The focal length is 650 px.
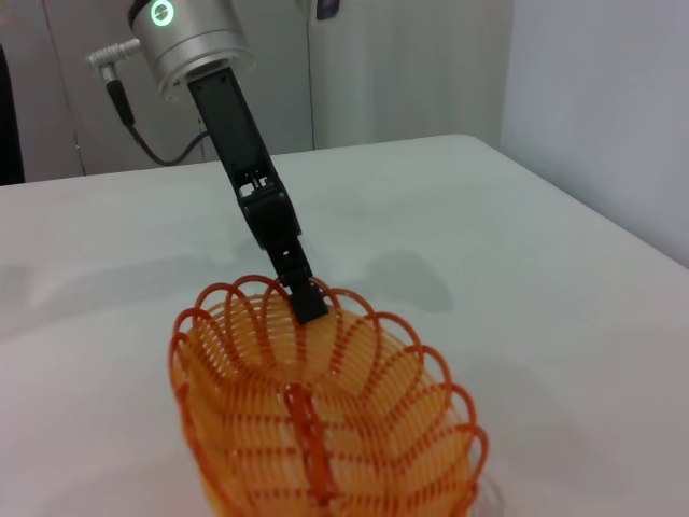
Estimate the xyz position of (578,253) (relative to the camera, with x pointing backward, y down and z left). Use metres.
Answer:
(-0.603, -0.006, -0.209)

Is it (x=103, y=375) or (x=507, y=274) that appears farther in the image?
(x=507, y=274)

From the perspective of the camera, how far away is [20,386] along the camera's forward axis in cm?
42.6

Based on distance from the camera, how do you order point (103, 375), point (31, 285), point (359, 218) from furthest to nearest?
point (359, 218) → point (31, 285) → point (103, 375)

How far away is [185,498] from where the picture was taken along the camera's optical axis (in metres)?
0.350

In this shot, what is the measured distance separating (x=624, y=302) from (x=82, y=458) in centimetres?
41.3

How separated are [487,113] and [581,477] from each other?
72.9 centimetres

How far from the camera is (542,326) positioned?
1.632 feet

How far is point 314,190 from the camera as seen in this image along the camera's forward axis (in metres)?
0.724

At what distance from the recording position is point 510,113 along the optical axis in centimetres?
87.1

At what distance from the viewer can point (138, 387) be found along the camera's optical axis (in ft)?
1.402

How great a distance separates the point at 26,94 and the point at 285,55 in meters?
0.751

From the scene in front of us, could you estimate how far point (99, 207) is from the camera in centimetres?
67.3

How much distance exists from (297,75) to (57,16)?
69.9 centimetres

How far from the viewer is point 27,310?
503 millimetres

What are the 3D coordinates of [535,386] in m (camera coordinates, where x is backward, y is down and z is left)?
(-0.437, 0.084, -0.122)

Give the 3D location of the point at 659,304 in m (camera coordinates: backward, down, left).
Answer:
(-0.529, 0.035, -0.247)

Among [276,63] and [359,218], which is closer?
[359,218]

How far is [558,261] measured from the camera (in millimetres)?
589

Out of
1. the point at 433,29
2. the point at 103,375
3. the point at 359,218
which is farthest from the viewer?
the point at 433,29

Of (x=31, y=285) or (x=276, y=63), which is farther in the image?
(x=276, y=63)

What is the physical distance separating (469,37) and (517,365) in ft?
2.327

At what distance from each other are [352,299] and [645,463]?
232 millimetres
